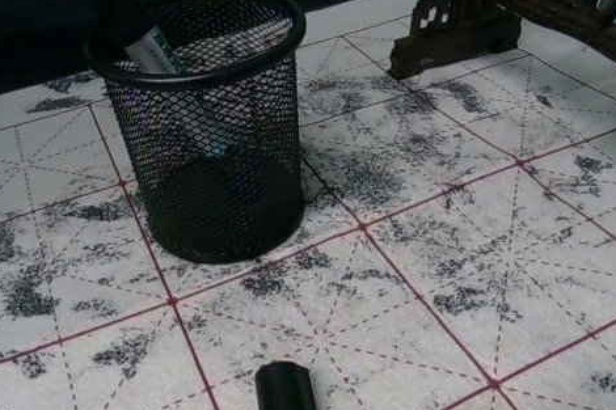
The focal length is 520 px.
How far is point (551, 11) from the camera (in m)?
0.285
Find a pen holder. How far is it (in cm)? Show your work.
Location: (210, 131)
Endpoints: (119, 125), (296, 125)
Span in pixels = 296 - 119 = 177 px
Actual span ≈ 7.5 cm
Distance from the camera = focal length · actual span / span in pixels = 520 · 7.5 / 177 = 22.0 cm
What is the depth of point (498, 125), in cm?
31.5
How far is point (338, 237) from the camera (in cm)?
25.9
